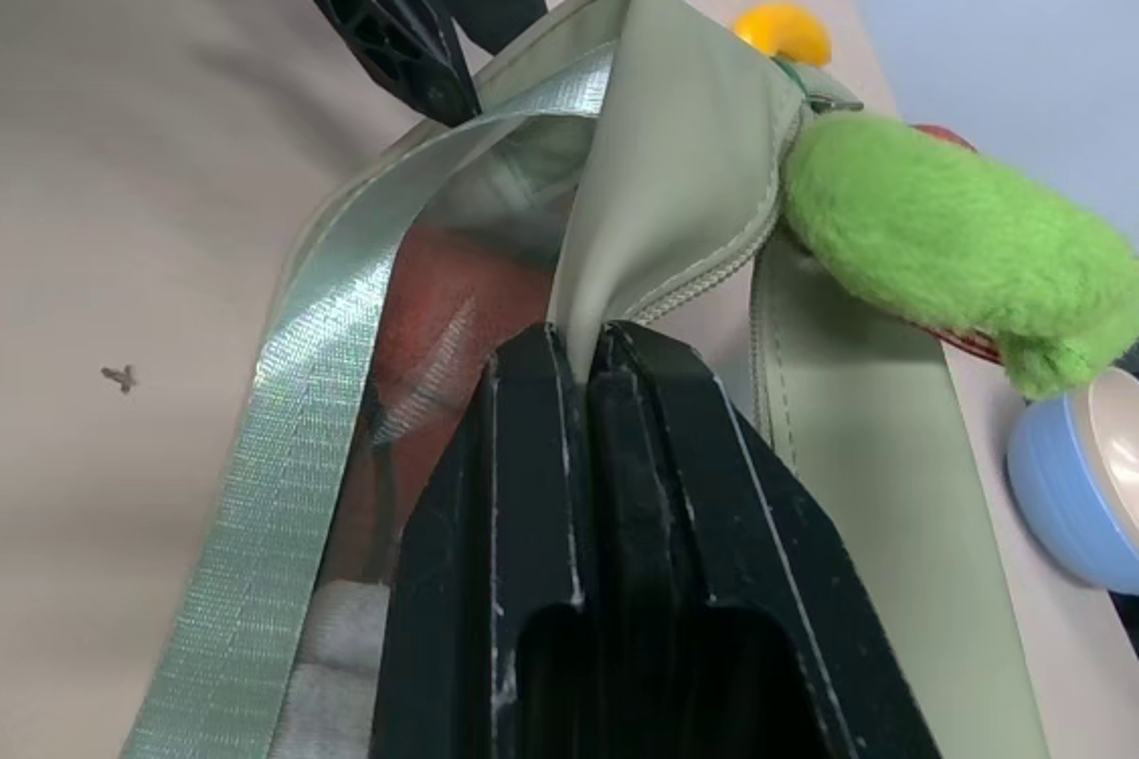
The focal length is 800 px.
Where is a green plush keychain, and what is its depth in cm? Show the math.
Location: (937, 233)
Opposite edges: (793, 146), (1129, 345)
Size in pixels = sqrt((1129 - 793)^2 + (345 - 146)^2) = 391 px
Actual size ≈ 6.2 cm
Distance from the camera = focal length * actual size / size in pixels = 800 * 6.2 / 391 = 12.7 cm
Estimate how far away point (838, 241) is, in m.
0.11
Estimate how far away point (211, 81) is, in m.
0.26
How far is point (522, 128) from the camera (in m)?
0.14
